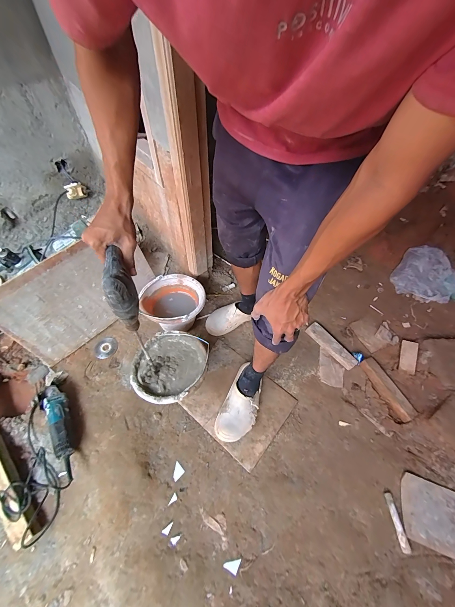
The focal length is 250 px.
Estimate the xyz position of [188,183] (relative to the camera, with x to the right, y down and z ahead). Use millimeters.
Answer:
(-124, -378, 789)

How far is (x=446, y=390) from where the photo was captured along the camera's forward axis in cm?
95.6

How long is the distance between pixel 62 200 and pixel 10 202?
0.22m

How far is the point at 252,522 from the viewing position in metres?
0.73

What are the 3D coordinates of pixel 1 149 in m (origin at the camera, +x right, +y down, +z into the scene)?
(-0.968, -0.661, 1.075)

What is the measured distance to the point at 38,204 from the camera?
127.9 cm

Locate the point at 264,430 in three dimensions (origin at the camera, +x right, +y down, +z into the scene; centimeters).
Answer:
(12.9, 44.6, 87.5)

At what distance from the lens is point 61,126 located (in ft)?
3.76

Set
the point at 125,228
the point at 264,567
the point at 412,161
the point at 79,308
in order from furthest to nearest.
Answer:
the point at 79,308
the point at 264,567
the point at 125,228
the point at 412,161

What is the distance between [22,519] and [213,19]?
1098 millimetres

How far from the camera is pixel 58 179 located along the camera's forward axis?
1.28 metres

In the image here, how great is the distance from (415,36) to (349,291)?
3.894 feet

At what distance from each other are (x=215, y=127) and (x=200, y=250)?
1.698 ft

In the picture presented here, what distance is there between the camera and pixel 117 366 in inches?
38.37

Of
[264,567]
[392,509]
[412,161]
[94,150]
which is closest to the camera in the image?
[412,161]

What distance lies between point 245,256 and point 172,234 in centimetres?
43.1

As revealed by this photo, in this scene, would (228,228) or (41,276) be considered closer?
(228,228)

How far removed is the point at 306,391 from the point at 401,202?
83.7cm

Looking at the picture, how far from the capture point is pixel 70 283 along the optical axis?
0.90 m

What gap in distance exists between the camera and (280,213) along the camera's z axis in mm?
502

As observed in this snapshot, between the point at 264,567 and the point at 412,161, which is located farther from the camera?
the point at 264,567

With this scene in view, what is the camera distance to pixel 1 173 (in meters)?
1.12

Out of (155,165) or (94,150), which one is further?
(94,150)
